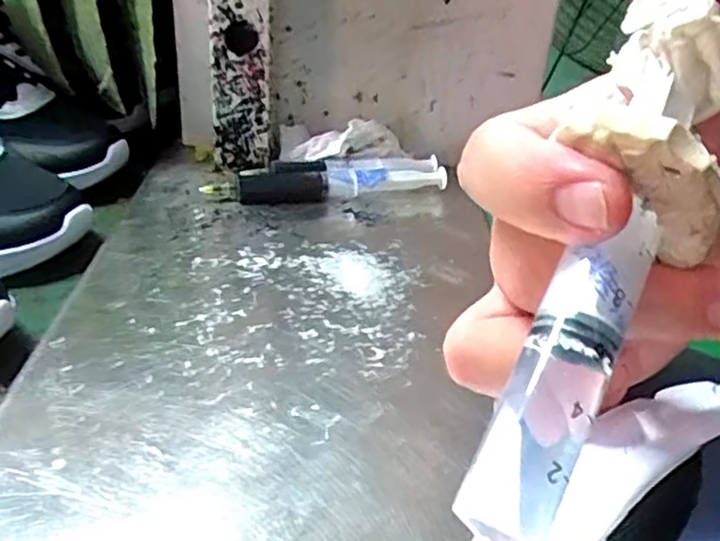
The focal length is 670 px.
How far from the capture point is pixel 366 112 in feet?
1.67

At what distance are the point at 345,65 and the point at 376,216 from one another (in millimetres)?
122

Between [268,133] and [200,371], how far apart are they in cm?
22.9

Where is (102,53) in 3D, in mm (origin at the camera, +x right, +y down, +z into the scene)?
(-191, -160, 495)

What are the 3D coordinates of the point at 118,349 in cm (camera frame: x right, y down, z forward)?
(-11.2, 3.6, 31.0)

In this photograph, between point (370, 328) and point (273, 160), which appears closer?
point (370, 328)

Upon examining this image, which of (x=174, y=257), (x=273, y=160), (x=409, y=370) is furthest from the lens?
(x=273, y=160)

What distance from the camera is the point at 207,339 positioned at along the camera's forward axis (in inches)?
12.63

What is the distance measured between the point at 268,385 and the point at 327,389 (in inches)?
1.04

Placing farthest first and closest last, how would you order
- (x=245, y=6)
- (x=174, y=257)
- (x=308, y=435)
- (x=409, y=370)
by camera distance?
(x=245, y=6) > (x=174, y=257) > (x=409, y=370) > (x=308, y=435)

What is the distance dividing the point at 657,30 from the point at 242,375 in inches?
8.63

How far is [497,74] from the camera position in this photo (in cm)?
49.2

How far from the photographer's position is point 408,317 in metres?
0.35

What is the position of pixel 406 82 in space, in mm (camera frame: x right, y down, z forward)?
(35, -140, 496)

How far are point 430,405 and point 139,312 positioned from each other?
0.501 ft

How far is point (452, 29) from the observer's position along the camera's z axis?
473 mm

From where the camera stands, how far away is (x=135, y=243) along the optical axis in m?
0.39

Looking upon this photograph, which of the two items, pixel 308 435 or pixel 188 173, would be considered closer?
pixel 308 435

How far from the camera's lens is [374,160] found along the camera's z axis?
0.49 metres

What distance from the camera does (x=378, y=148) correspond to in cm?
49.2

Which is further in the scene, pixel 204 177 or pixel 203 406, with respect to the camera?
pixel 204 177

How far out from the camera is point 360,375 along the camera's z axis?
0.31 meters

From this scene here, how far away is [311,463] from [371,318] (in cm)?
10.2
